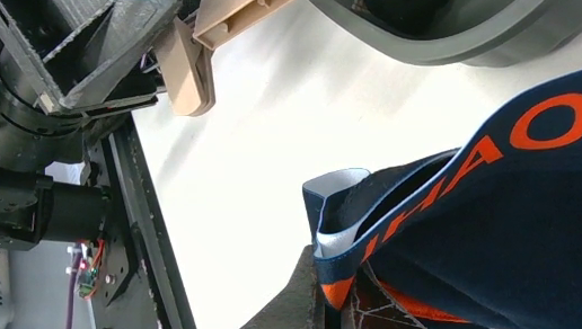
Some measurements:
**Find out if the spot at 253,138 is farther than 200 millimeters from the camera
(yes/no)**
Yes.

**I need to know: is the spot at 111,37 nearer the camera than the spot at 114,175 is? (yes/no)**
Yes.

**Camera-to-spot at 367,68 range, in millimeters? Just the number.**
300

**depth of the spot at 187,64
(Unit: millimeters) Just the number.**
242

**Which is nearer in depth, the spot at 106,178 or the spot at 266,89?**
spot at 266,89

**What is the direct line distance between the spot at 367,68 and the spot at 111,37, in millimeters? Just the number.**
143

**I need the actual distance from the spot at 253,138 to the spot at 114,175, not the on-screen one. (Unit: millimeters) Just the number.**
246

